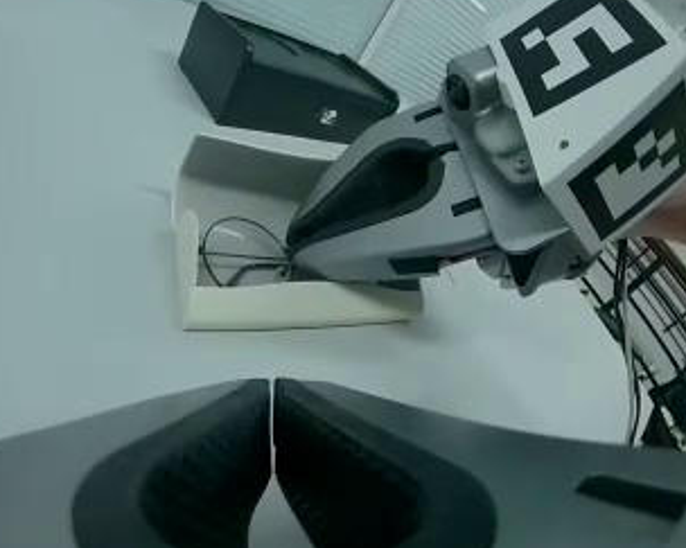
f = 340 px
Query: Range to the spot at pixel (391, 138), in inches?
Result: Estimated at 7.4 in.
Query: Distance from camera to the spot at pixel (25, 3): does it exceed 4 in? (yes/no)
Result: yes
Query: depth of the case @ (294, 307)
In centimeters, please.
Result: The depth is 17.6 cm.
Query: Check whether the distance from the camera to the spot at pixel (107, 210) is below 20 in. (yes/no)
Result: yes
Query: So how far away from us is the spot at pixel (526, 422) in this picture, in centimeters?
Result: Maybe 26.2 cm.
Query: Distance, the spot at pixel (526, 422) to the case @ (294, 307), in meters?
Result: Just about 0.218 m.
